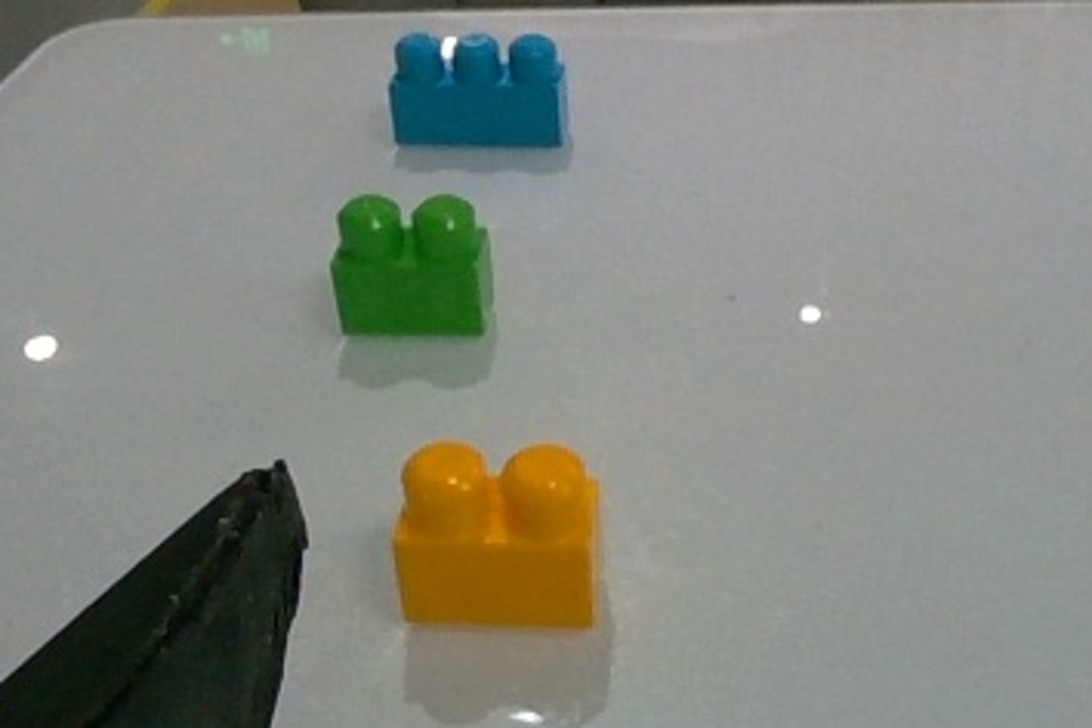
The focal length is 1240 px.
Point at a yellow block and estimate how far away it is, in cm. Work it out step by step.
Location: (495, 535)
Opposite edges: (396, 535), (599, 535)
Size in the image = 599 − 396 = 203 px
Physical size ≈ 6.4 cm
Depth = focal length × physical size ÷ size in the image = 1240 × 6.4 ÷ 203 = 39.1 cm
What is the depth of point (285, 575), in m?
0.10
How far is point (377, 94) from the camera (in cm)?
76.6
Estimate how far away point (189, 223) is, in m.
0.63
